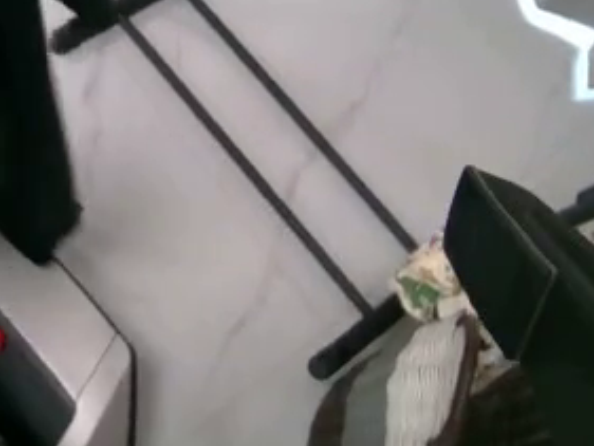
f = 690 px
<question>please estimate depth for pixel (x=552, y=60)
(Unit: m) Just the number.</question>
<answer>1.46</answer>
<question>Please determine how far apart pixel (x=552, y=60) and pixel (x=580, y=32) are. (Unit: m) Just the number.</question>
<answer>0.07</answer>
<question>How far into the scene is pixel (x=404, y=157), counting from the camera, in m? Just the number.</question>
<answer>1.31</answer>
